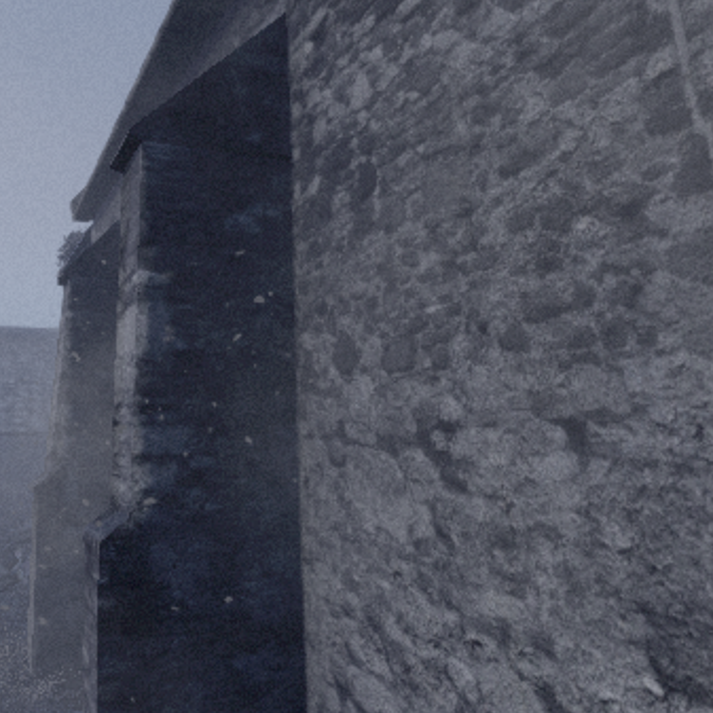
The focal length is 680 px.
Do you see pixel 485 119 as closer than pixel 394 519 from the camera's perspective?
Yes

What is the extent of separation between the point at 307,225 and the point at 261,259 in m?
0.40

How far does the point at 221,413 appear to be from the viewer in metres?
4.33

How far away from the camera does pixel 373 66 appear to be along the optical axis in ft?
12.3

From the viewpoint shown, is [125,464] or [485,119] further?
[125,464]

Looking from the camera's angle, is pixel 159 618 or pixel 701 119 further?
pixel 159 618

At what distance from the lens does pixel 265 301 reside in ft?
14.9

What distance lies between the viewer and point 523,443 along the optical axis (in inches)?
112

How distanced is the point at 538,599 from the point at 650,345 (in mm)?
1073

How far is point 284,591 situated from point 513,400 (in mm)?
2278

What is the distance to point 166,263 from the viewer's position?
4.20m

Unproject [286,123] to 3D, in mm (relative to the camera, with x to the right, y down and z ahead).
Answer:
(-509, -1700, 4700)

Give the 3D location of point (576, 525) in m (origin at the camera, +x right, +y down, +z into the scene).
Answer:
(0.75, 0.56, 2.65)

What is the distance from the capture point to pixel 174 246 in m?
4.23

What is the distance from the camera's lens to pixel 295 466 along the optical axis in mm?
4570

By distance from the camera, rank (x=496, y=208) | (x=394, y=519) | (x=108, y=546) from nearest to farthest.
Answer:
(x=496, y=208), (x=394, y=519), (x=108, y=546)

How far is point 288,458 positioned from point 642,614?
249 centimetres

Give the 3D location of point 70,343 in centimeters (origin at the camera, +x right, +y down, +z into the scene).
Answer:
(-345, -16, 786)

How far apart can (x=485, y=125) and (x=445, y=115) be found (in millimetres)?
307

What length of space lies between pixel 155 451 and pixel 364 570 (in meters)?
1.37

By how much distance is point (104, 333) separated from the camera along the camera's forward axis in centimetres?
808

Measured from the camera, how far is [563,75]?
259 centimetres

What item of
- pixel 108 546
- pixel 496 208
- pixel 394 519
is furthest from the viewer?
pixel 108 546
